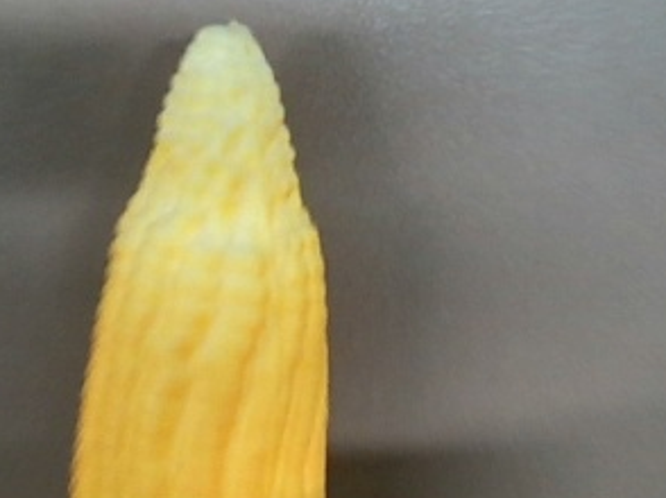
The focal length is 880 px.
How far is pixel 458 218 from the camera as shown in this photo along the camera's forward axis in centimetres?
17.0

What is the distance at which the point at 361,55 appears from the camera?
0.161 metres

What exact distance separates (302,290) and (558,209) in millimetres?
60

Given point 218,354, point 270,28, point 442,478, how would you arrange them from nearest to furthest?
point 218,354
point 270,28
point 442,478

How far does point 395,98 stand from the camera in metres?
0.164

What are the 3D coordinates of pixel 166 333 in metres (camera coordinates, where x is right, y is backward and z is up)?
(-0.025, -0.129, -0.013)

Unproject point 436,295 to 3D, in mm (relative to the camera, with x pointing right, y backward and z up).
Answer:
(20, -173, -9)

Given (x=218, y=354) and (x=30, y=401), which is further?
(x=30, y=401)

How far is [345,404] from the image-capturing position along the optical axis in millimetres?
178

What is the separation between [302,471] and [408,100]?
7.0 centimetres

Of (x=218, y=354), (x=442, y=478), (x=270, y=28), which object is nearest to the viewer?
(x=218, y=354)

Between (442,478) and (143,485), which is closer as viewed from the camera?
(143,485)

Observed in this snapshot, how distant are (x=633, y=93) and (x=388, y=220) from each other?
5.1 centimetres

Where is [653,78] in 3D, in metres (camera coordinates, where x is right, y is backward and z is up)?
(0.059, -0.165, 0.032)

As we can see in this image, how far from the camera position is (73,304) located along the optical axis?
170mm

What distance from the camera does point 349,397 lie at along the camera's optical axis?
0.582 feet

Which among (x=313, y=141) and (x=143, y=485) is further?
(x=313, y=141)

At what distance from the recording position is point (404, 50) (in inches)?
6.36

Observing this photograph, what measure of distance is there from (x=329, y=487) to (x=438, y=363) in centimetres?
3.5

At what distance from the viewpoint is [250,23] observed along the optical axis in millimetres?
159

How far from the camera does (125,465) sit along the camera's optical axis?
0.433ft

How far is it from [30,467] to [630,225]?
0.130 m

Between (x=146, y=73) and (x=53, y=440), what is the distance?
77 mm
